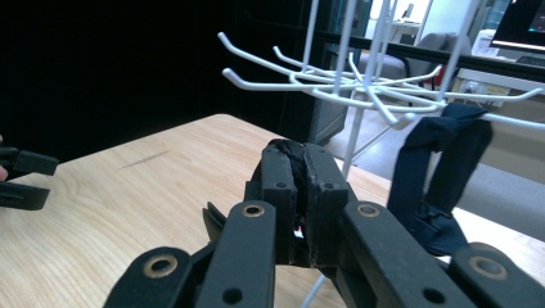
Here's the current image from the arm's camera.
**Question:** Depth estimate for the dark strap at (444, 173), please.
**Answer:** About 173 mm from the camera.

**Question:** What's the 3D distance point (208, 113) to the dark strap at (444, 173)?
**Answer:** It comes to 1376 mm.

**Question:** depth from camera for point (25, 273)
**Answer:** About 265 mm from the camera.

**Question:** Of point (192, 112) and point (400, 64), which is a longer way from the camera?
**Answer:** It would be point (400, 64).

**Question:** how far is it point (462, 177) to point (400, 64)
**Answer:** Around 3041 mm.

